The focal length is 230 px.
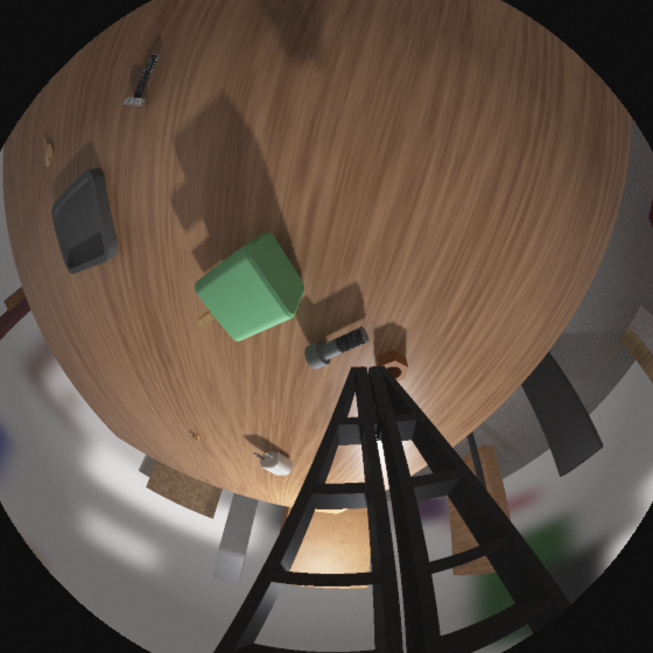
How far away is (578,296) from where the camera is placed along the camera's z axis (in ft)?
0.32

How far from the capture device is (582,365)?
1.19m

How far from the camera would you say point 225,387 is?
0.19 metres

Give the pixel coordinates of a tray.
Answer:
[90,231]

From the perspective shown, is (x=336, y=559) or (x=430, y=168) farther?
(x=336, y=559)

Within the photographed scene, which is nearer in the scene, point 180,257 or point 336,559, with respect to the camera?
point 180,257

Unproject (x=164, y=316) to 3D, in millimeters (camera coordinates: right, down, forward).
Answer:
(-124, -8, 147)

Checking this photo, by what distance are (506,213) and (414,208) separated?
5.3cm

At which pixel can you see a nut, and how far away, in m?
(394,360), 0.135 m

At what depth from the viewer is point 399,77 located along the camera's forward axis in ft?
0.18

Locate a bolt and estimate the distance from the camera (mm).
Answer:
[334, 348], 131 mm

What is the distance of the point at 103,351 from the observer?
0.20 m

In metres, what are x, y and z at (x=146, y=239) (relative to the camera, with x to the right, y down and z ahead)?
(-0.118, -0.057, 0.111)

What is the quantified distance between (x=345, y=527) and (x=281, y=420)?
1.03 m

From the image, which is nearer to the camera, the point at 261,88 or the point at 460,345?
the point at 261,88

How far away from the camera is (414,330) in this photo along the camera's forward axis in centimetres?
13.3

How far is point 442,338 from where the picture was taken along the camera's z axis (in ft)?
0.44

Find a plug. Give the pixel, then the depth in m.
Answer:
[251,289], 0.090 m

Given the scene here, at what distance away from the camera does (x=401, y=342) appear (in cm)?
13.9

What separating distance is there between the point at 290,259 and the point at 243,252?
0.04 meters
